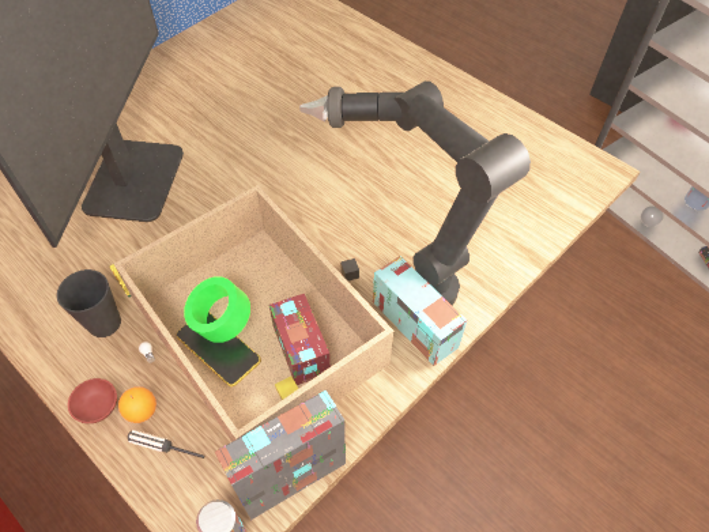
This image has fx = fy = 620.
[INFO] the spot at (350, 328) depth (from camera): 1.132 m
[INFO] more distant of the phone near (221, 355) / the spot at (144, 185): the spot at (144, 185)
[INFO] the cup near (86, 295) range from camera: 1.110 m
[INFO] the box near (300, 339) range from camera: 1.028 m
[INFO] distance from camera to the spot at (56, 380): 1.069 m
